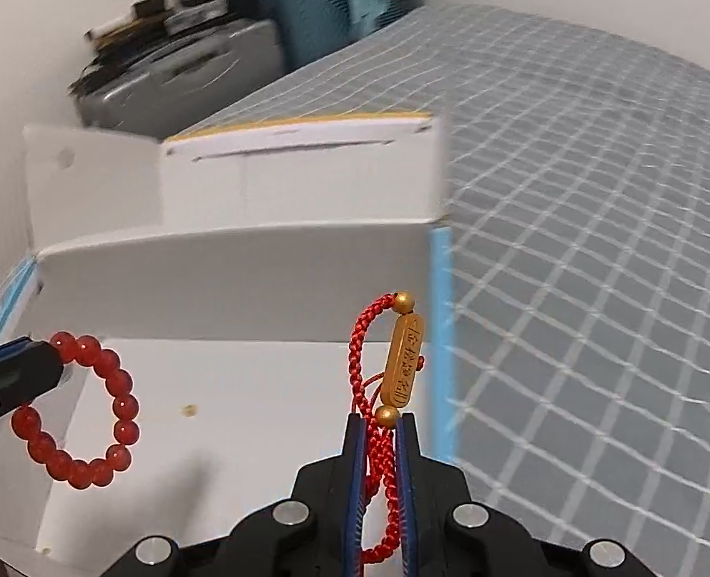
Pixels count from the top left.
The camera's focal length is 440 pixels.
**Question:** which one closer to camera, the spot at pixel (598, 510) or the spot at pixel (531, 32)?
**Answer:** The spot at pixel (598, 510)

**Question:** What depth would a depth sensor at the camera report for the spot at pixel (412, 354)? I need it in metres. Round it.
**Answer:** 0.13m

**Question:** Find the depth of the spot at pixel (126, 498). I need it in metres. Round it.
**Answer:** 0.28m

